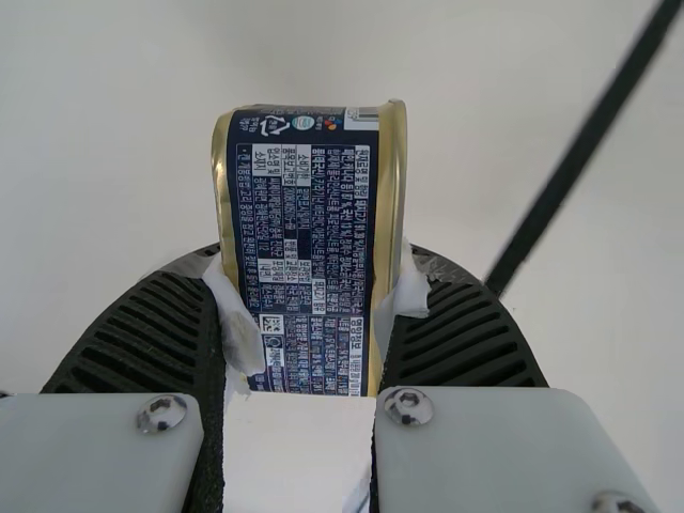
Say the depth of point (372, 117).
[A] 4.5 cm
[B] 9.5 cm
B
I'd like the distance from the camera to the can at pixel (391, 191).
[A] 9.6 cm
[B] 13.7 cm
A
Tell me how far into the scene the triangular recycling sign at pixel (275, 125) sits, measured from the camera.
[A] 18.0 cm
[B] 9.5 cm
B
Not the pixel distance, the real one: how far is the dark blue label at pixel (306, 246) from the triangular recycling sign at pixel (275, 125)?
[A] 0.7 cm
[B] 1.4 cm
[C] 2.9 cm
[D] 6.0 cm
C
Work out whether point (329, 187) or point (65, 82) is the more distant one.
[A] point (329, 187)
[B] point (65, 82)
B
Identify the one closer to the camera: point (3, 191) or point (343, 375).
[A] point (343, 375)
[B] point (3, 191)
A
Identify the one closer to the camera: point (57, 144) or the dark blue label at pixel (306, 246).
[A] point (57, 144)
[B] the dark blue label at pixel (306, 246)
B
